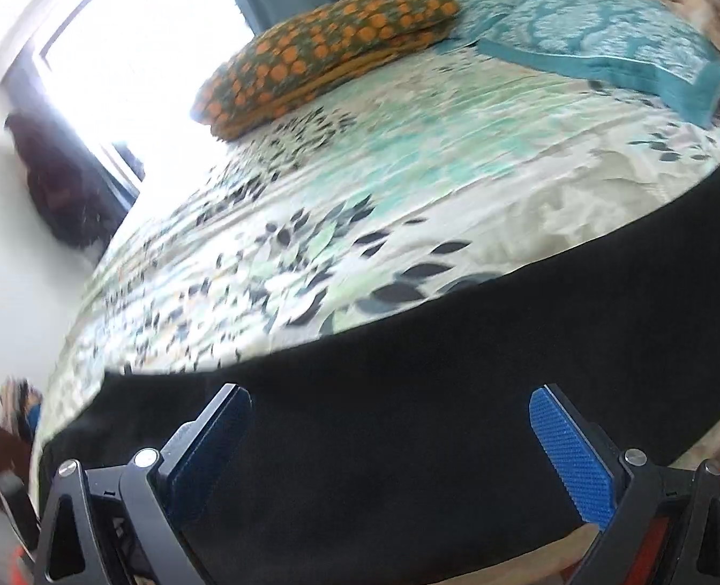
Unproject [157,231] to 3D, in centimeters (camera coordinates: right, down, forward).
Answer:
(-51.8, -15.1, 71.3)

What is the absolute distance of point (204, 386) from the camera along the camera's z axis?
248 mm

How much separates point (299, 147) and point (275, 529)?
2.162 feet

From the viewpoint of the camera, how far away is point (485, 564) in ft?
0.361

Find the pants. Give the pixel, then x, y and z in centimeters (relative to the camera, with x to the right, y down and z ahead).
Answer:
(437, 405), at (4.3, 6.4, 17.5)

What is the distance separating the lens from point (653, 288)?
0.475ft

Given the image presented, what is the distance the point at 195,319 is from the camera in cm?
36.3

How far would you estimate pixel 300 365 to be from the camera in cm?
22.4

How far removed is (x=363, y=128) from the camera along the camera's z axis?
55.7cm

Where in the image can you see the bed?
[330, 180]

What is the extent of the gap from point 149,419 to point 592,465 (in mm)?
331

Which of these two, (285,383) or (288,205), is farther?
(288,205)

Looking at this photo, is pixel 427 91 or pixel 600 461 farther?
pixel 427 91

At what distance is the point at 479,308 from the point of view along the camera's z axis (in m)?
0.195

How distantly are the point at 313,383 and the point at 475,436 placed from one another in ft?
0.362

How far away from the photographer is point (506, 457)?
14.0 cm

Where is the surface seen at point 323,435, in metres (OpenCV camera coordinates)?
(-0.024, 0.088, 0.190)

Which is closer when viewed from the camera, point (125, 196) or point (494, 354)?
point (494, 354)

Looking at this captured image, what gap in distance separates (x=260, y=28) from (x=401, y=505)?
2.426m
